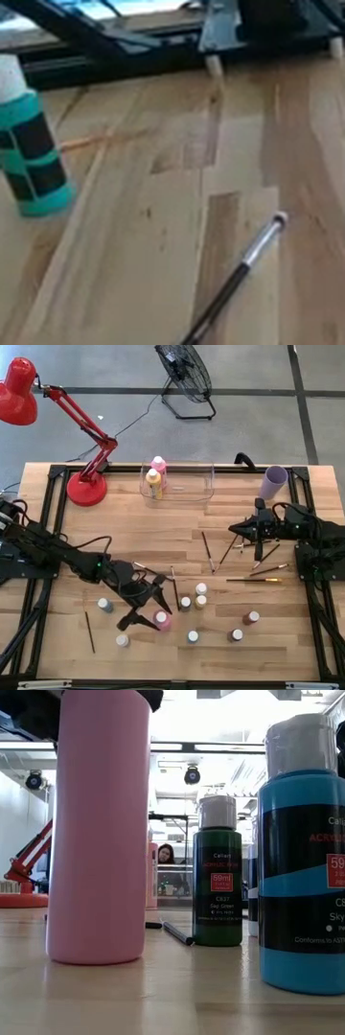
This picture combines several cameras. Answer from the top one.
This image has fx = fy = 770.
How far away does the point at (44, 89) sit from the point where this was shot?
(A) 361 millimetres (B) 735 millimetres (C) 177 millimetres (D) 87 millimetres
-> (B)
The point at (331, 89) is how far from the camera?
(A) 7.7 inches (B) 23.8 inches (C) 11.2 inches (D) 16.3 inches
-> (B)
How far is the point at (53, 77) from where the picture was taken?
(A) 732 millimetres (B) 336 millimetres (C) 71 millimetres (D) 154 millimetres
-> (A)
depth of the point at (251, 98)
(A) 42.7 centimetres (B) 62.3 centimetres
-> (B)
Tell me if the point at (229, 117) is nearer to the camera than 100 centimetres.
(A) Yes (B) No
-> (A)
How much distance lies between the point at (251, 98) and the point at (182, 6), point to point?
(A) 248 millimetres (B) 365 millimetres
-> (A)
